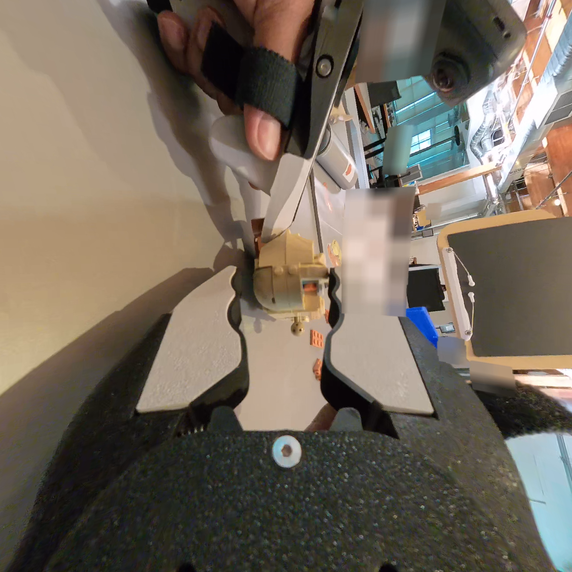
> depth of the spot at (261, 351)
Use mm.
181 mm
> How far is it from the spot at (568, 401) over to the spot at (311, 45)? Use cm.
691.3 cm
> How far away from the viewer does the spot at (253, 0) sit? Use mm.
109 mm
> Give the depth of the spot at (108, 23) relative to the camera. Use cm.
12.4 cm
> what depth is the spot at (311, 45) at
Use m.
0.114 m
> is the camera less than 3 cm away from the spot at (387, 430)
no
